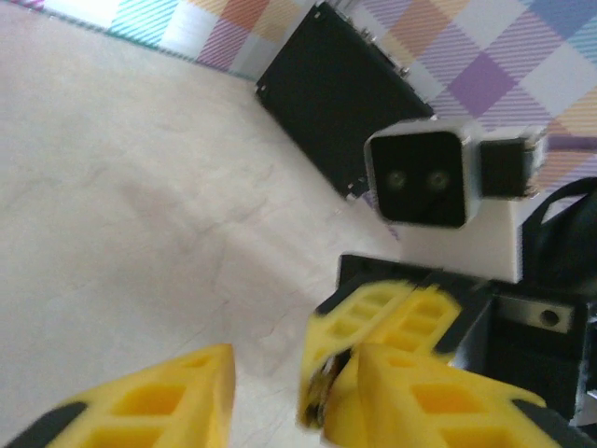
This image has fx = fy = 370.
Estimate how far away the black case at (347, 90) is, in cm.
63.9
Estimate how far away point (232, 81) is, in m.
0.711
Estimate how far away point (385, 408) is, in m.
0.070
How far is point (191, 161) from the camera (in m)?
0.452
